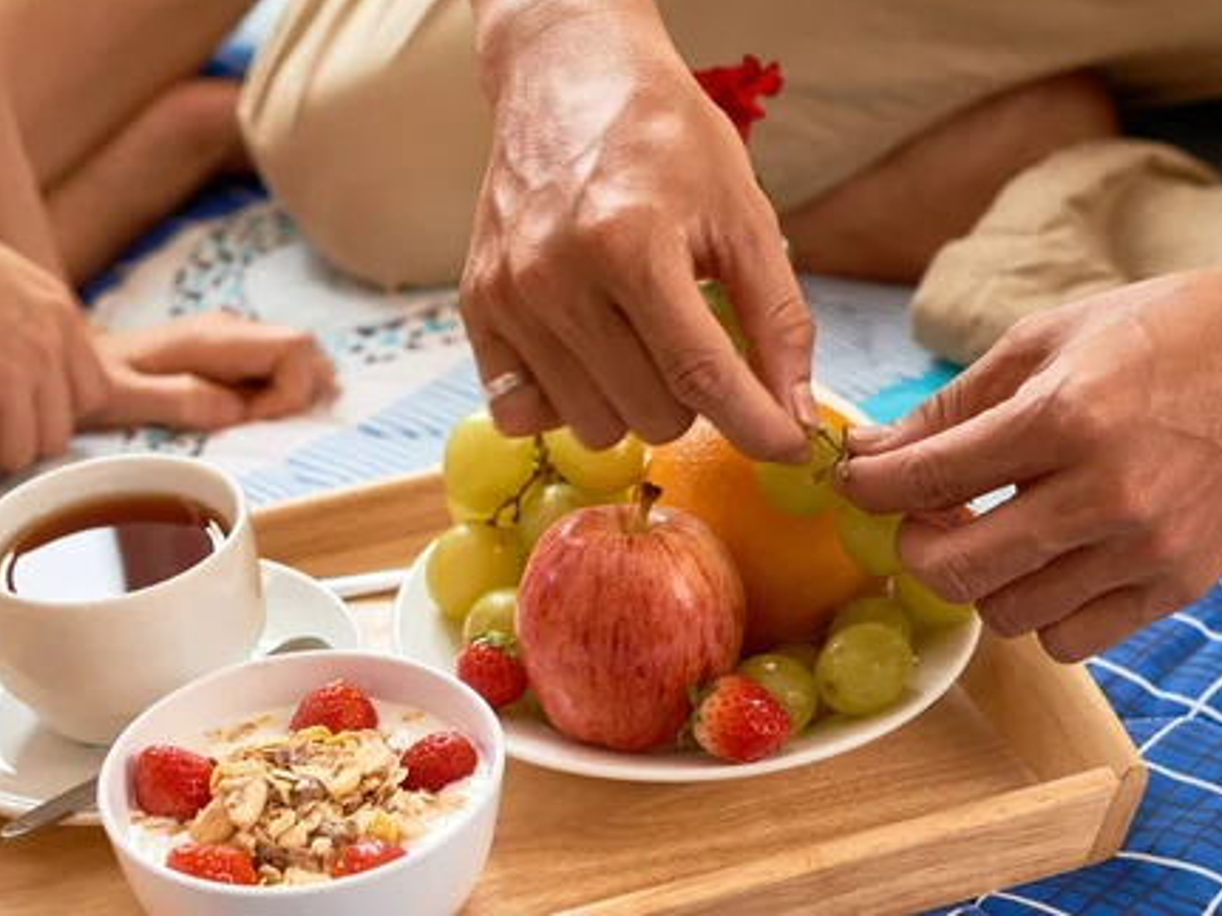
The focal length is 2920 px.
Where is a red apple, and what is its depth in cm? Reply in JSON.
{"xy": [628, 622], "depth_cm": 91.2}
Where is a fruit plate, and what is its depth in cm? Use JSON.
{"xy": [690, 761], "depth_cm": 92.5}
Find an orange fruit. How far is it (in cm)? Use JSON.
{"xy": [761, 537], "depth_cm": 96.0}
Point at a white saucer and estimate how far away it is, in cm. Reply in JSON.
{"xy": [35, 755], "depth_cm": 96.2}
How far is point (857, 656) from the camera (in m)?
0.928
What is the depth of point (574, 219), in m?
0.893
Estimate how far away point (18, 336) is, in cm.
117.7
